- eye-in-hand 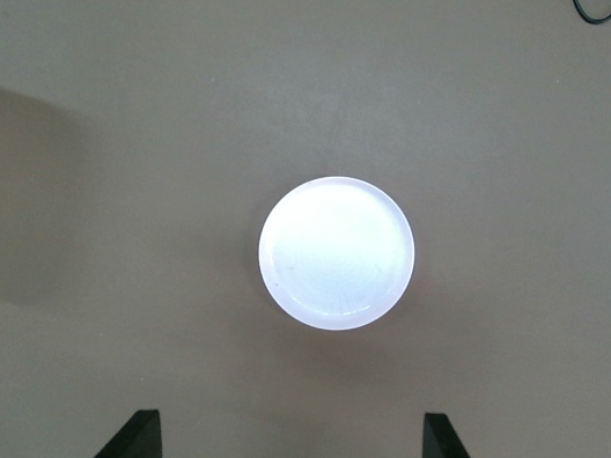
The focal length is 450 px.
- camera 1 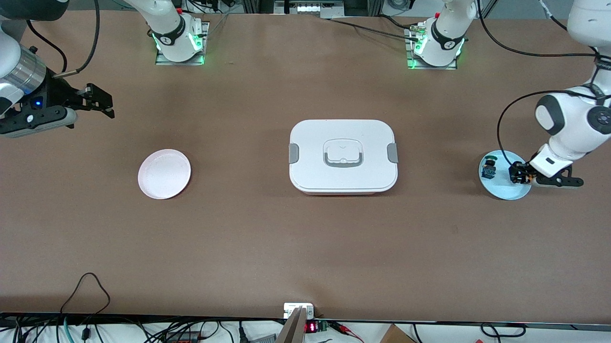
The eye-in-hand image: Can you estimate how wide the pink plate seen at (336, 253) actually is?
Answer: I'd put it at 18.4 cm.
